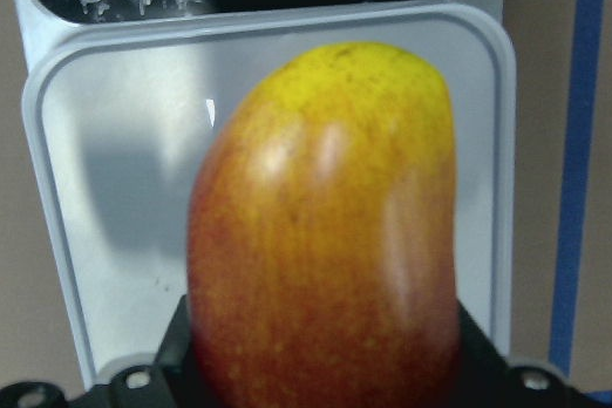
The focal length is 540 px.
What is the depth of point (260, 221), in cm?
11.5
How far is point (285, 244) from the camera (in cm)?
11.3
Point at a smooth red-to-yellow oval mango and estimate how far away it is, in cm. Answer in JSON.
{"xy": [323, 297], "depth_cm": 11.3}
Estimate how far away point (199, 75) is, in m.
0.16
